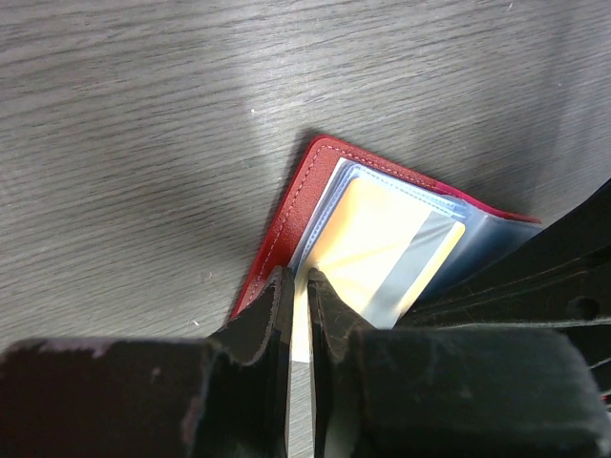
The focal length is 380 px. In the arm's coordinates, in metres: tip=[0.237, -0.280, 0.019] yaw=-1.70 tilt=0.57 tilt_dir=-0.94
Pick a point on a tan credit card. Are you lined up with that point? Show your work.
Tan credit card: pixel (383, 243)
Going straight down, the gripper lands at: (290, 267)
Error right in the picture: about 0.033 m
Error up in the picture: about 0.013 m
Picture right, in the arm's axes = (cos(yaw), sin(yaw)) = (cos(-1.70), sin(-1.70)) = (-0.129, -0.992)
Picture up, in the arm's axes = (-sin(yaw), cos(yaw)) = (0.992, -0.129)
Move = error right * picture right + error up * picture up = 0.033 * (-0.129, -0.992) + 0.013 * (0.992, -0.129) = (0.009, -0.034) m
New position = tip + move = (0.237, -0.280) + (0.009, -0.034) = (0.246, -0.314) m
Distance to move = sqrt(0.009^2 + (-0.034)^2) = 0.035 m
Lined up (within 0.02 m)? 0.035 >= 0.02, so no
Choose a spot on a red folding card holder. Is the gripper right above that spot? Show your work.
Red folding card holder: pixel (317, 166)
Going straight down, the gripper lands at: (290, 267)
Error right in the picture: about 0.007 m
Error up in the picture: about 0.045 m
Picture right, in the arm's axes = (cos(yaw), sin(yaw)) = (cos(-1.70), sin(-1.70)) = (-0.129, -0.992)
Picture up, in the arm's axes = (-sin(yaw), cos(yaw)) = (0.992, -0.129)
Move = error right * picture right + error up * picture up = 0.007 * (-0.129, -0.992) + 0.045 * (0.992, -0.129) = (0.044, -0.013) m
New position = tip + move = (0.237, -0.280) + (0.044, -0.013) = (0.281, -0.293) m
Distance to move = sqrt(0.044^2 + (-0.013)^2) = 0.046 m
Lined up (within 0.02 m)? 0.046 >= 0.02, so no
